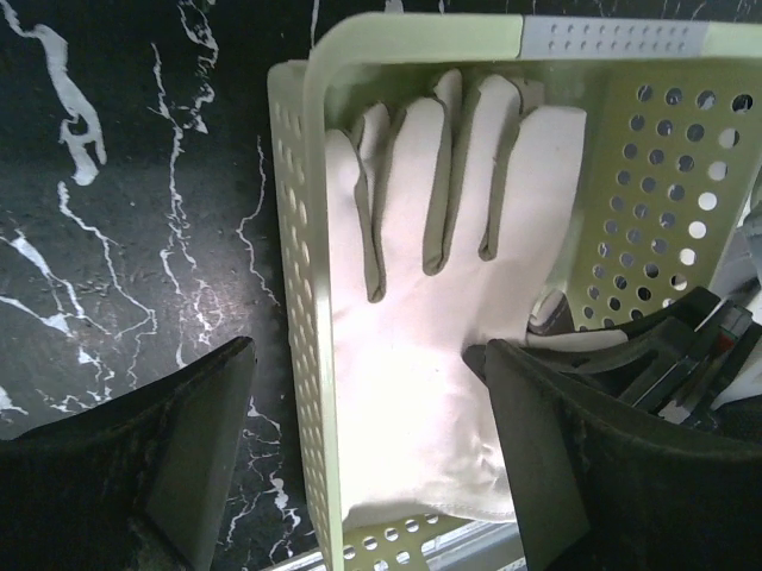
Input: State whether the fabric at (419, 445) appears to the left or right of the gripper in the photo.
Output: right
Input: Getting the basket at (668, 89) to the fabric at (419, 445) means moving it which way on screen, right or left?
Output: left
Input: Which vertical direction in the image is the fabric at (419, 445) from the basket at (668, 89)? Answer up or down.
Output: down
